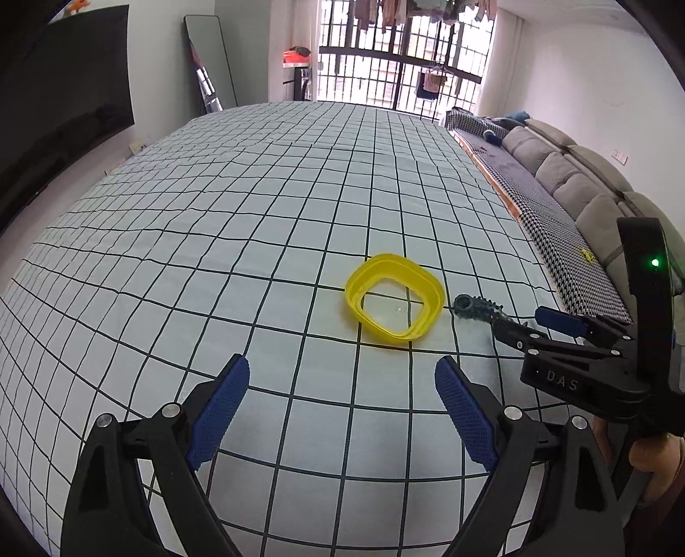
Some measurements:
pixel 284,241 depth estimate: 9.9 inches
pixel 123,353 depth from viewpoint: 5.9 inches
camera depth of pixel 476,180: 16.6 inches
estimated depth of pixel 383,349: 7.2 inches
